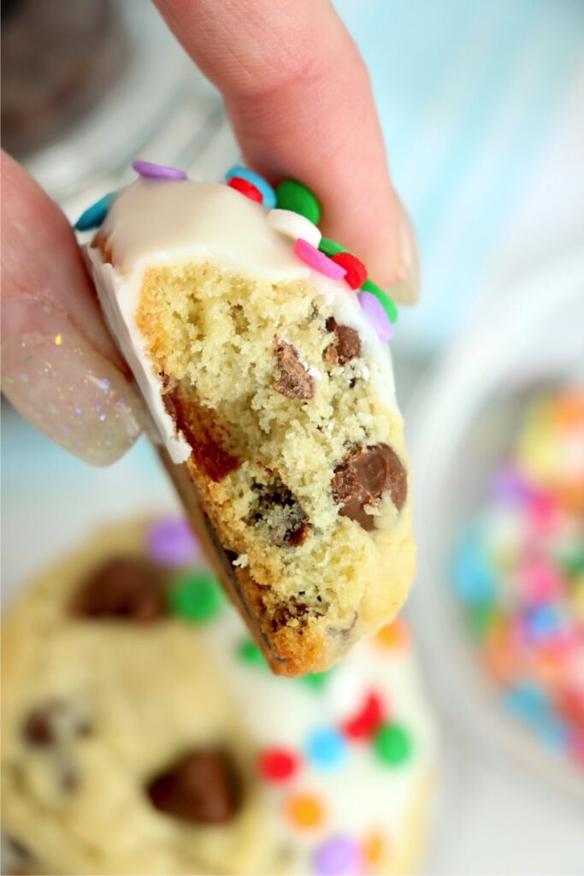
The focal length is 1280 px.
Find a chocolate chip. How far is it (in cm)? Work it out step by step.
Position in the image: (122, 591)
Opposite edges: (76, 595), (162, 588)
Size in pixels = sqrt((162 - 76)^2 + (595 - 588)^2) = 86 px
Physical size: about 1.2 cm
Distance from the camera = focal length * physical size / size in pixels = 1280 * 1.2 / 86 = 17.9 cm
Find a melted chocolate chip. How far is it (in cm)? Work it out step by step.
Position in the image: (203, 434)
Opposite edges: (163, 375), (228, 473)
Size in pixels = sqrt((228 - 163)^2 + (473 - 375)^2) = 118 px
Physical size: about 1.0 cm
Distance from the camera = focal length * physical size / size in pixels = 1280 * 1.0 / 118 = 10.8 cm
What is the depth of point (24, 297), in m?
0.12
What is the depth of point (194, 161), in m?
0.18
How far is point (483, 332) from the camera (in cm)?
21.5
